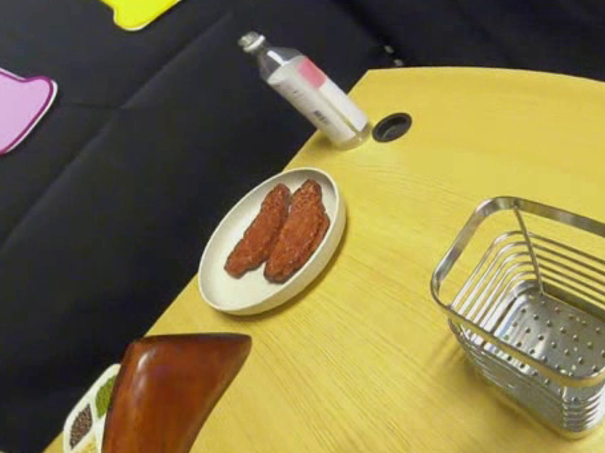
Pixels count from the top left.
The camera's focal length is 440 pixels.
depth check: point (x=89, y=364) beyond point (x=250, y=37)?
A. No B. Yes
B.
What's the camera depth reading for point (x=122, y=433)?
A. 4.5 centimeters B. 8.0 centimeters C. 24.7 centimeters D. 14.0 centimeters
B.
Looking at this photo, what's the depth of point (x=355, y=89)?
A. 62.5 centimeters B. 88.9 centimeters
A.
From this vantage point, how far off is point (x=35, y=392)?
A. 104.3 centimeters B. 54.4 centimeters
B.
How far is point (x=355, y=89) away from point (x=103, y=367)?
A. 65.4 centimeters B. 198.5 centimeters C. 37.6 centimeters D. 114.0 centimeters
A.
